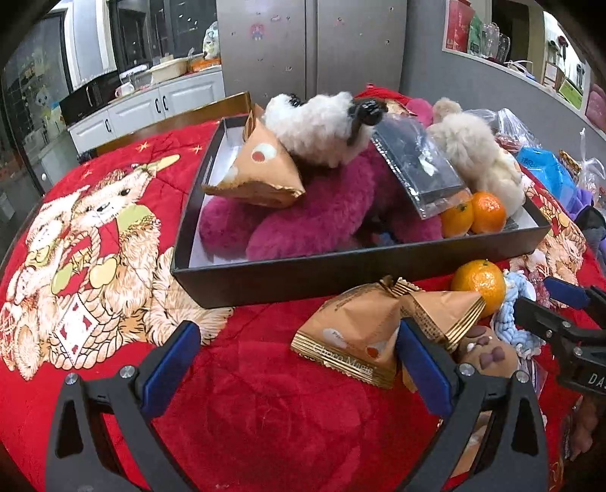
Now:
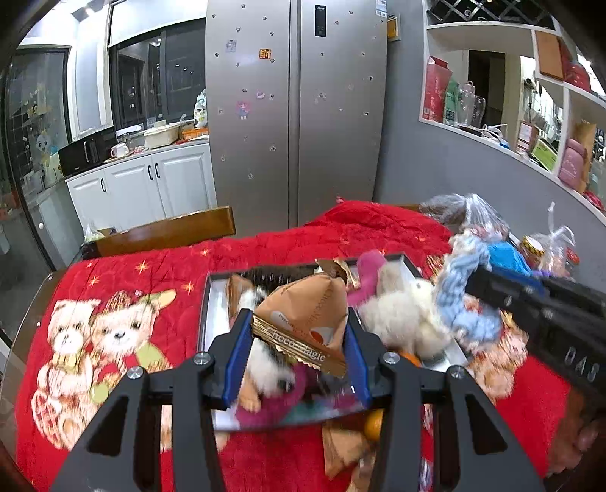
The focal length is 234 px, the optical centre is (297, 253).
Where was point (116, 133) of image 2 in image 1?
[120, 76]
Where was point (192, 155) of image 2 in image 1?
[202, 84]
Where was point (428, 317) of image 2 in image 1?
[500, 157]
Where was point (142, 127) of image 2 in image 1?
[148, 66]
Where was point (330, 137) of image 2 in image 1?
[350, 60]
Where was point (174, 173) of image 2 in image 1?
[183, 103]
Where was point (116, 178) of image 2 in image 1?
[121, 116]
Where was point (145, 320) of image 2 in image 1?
[137, 185]
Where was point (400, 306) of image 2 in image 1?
[473, 126]
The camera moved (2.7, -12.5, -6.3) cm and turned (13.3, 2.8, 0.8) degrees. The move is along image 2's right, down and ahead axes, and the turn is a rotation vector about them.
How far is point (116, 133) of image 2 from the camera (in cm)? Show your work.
Match in image 1: (120, 76)
Lens distortion: too large to triangulate
Estimated depth ≈ 126.0 cm
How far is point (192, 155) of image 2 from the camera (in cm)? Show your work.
Match in image 1: (202, 84)
Lens distortion: too large to triangulate
Estimated depth ≈ 132.7 cm
